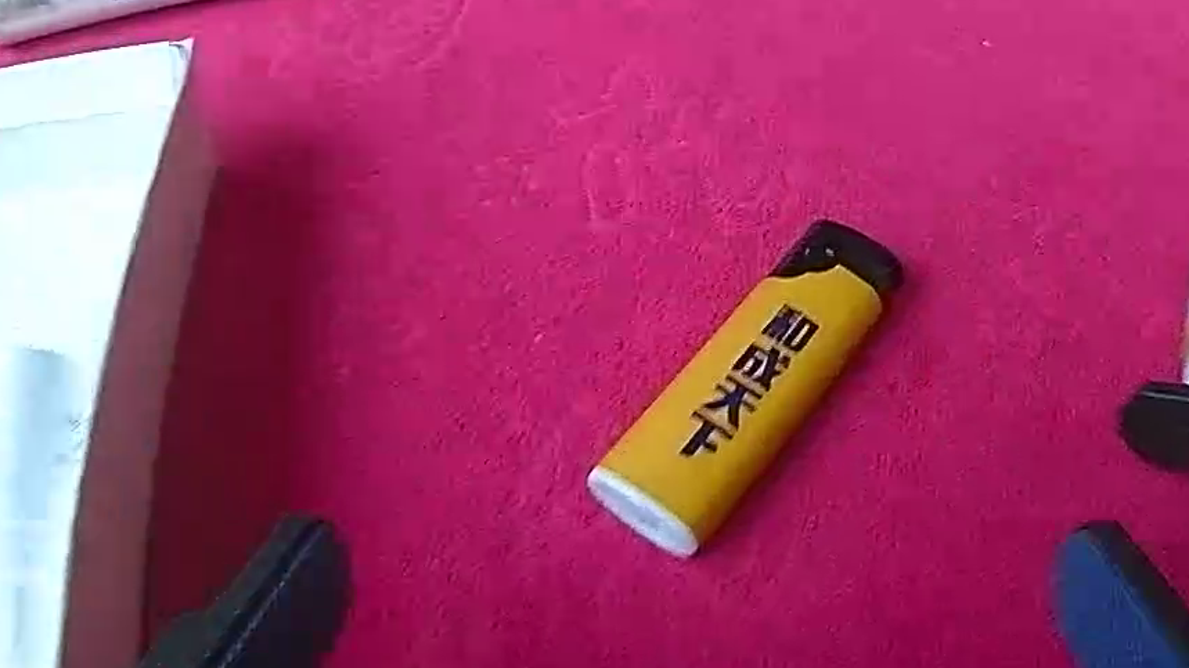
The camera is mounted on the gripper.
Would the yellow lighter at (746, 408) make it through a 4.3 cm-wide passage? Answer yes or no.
Yes.

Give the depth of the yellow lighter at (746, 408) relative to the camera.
15 cm.

